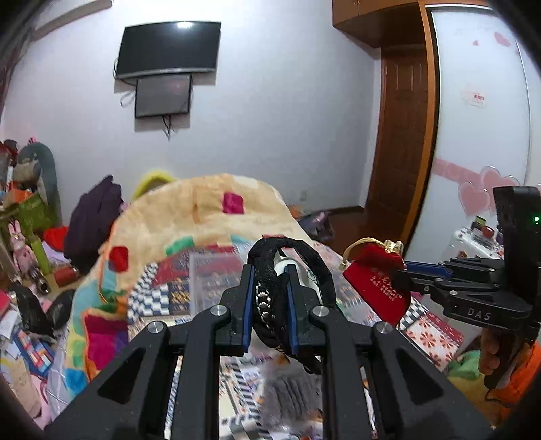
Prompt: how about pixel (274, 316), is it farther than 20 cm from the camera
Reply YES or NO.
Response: NO.

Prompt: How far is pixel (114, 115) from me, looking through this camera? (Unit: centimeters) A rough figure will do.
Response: 101 cm.

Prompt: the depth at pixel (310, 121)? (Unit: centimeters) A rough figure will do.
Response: 167 cm.

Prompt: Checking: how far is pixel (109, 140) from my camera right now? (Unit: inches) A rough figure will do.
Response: 42 in.

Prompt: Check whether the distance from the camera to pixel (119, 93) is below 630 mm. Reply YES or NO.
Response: NO.

